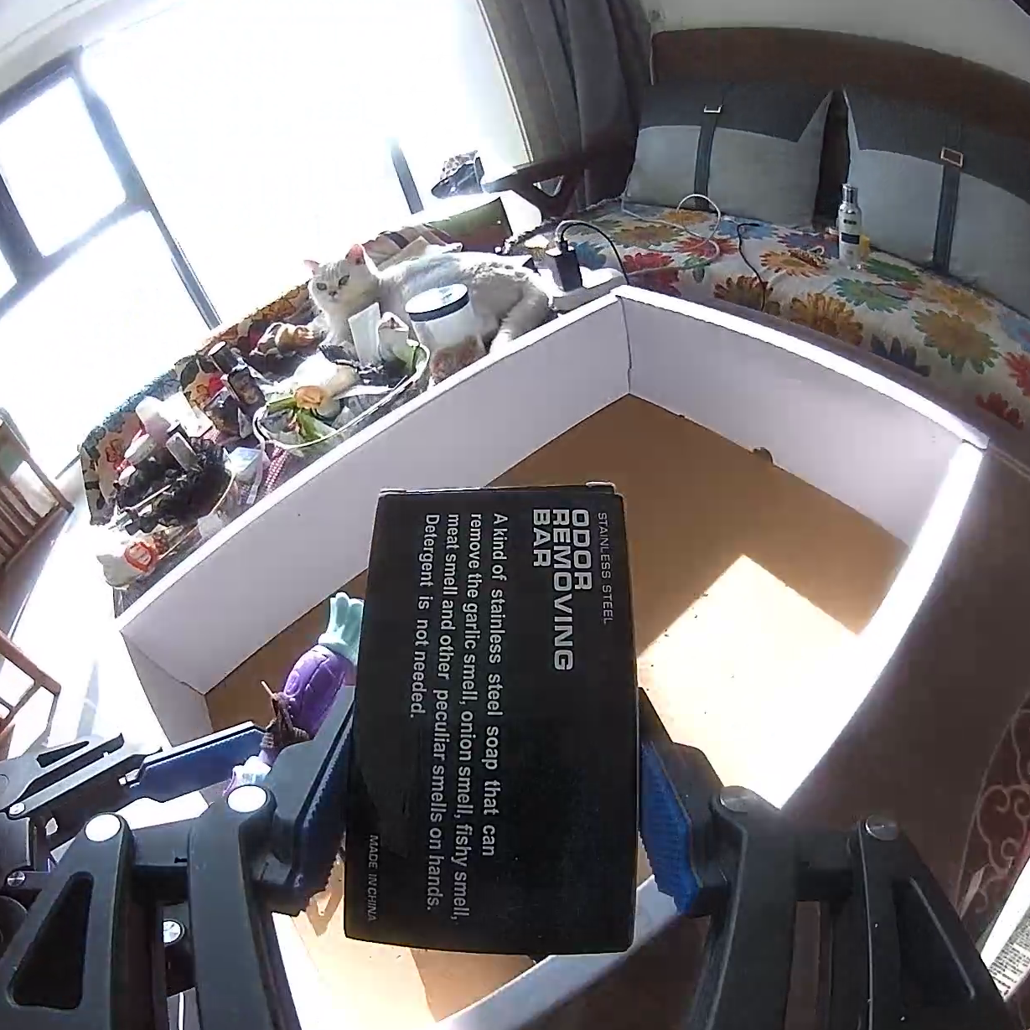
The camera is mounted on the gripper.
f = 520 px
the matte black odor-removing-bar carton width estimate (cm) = 6.1
